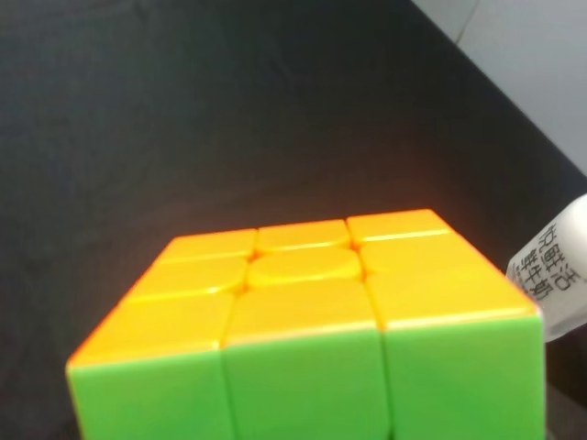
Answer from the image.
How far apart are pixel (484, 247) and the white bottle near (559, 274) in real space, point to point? 10.4cm.
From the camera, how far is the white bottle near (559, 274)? 29.0cm.
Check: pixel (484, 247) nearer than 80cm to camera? Yes.
